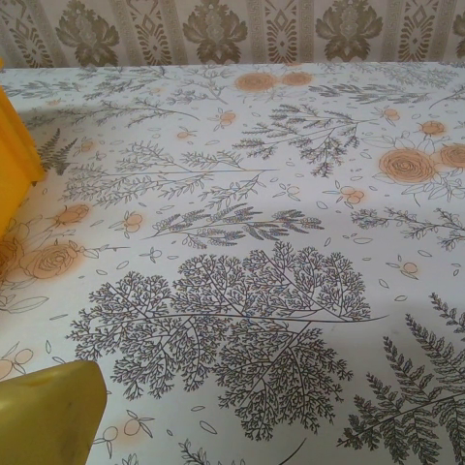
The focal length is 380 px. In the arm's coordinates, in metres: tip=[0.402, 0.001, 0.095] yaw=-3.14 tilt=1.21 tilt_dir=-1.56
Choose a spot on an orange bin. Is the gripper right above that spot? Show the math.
Orange bin: pixel (8, 165)
Going straight down, the gripper lands at: (300, 460)
Error right in the image ≈ -0.189 m
Error up in the image ≈ 0.169 m
Image right, in the arm's axes = (cos(yaw), sin(yaw)) = (cos(-3.14), sin(-3.14)) = (-1.000, -0.002)
Image up, in the arm's axes = (-sin(yaw), cos(yaw)) = (0.002, -1.000)
Move = error right × image right + error up × image up = -0.189 × (-1.000, -0.002) + 0.169 × (0.002, -1.000) = (0.189, -0.169) m
Goal = tip + move = (0.402, 0.001) + (0.189, -0.169) = (0.591, -0.168) m
Distance to move = √(0.189² + (-0.169)²) = 0.254 m
Lined up (within 0.02 m)? 0.254 ≥ 0.02, so no
